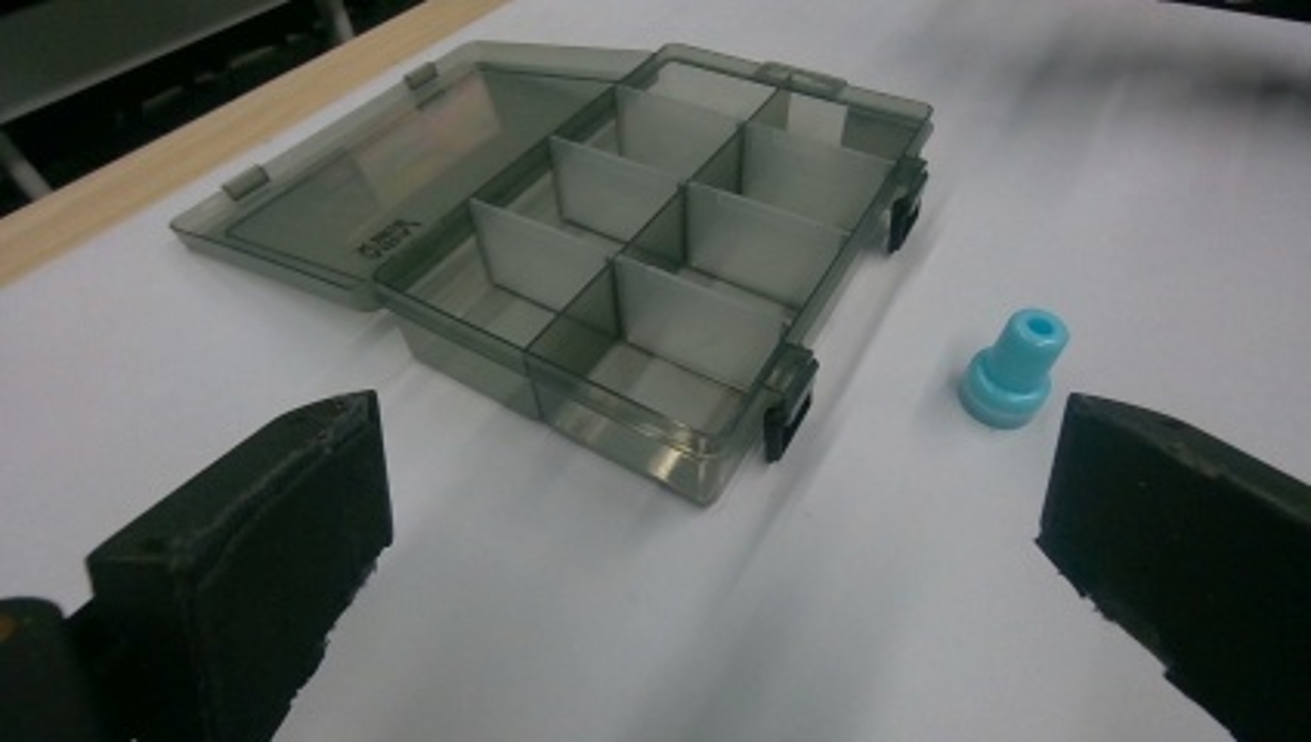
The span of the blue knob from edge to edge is 24 millimeters.
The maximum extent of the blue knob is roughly 40 millimeters.
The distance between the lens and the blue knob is 215 millimeters.
